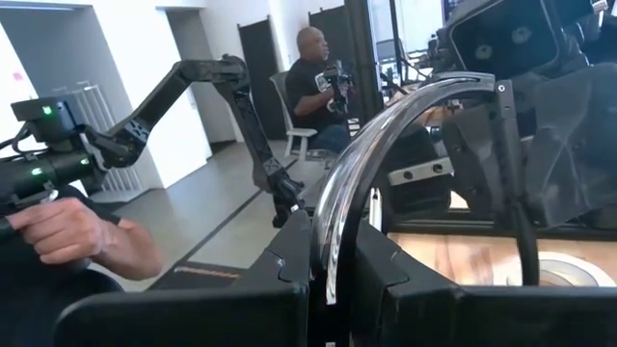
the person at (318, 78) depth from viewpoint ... 224.1 cm
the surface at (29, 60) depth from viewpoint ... 316.4 cm
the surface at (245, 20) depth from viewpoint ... 449.6 cm
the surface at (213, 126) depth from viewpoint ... 456.4 cm
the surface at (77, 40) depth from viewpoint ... 334.3 cm
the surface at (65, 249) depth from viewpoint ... 36.0 cm
